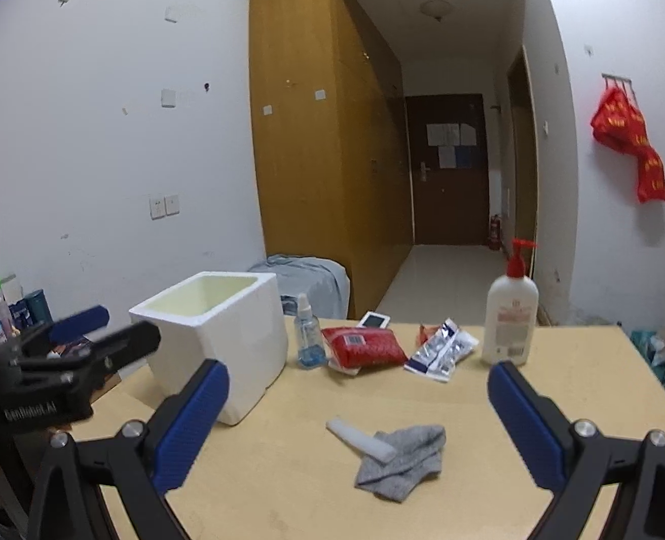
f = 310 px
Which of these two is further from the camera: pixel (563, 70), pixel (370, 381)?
Pixel (563, 70)
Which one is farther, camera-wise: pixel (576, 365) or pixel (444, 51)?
Pixel (444, 51)
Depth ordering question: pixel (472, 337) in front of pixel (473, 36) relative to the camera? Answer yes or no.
Yes
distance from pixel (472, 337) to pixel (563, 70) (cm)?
About 155.5 centimetres
